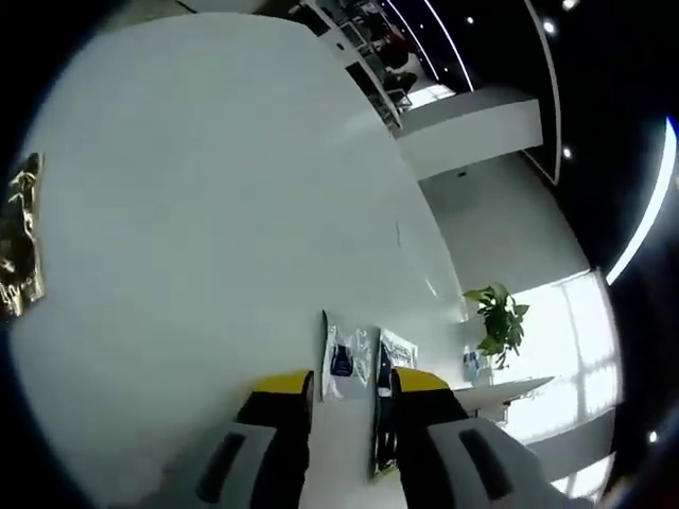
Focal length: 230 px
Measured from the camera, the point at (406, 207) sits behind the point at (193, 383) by 443 mm.
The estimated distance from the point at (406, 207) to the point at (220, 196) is 469 mm.
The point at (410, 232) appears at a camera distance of 460 mm.
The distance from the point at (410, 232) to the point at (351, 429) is 398 mm.
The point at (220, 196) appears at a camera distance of 103 mm.
